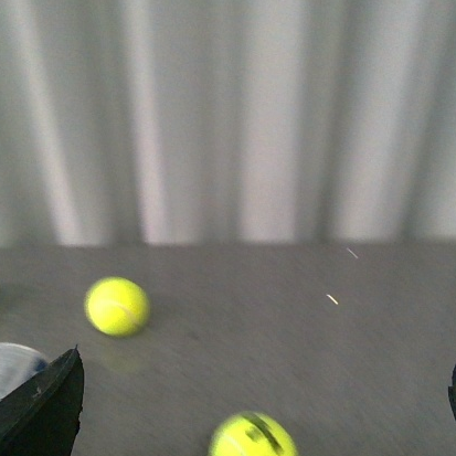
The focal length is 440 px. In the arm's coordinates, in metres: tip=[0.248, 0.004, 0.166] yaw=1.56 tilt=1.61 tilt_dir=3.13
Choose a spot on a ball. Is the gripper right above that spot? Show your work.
Ball: at (252, 451)
Where the gripper would land: below the image
Gap right in the image ≈ 0.007 m
Gap up in the image ≈ 0.145 m
Image right, in the arm's axes = (cos(yaw), sin(yaw)) = (cos(1.56), sin(1.56)) = (0.011, 1.000)
Image up, in the arm's axes = (-sin(yaw), cos(yaw)) = (-1.000, 0.011)
Move = gap right × image right + gap up × image up = 0.007 × (0.011, 1.000) + 0.145 × (-1.000, 0.011) = (-0.145, 0.009) m
Target = tip + move = (0.248, 0.004) + (-0.145, 0.009) = (0.103, 0.013) m
Distance to move = √((-0.145)² + 0.009²) = 0.145 m
Lined up (within 0.02 m)? 0.145 ≥ 0.02, so no
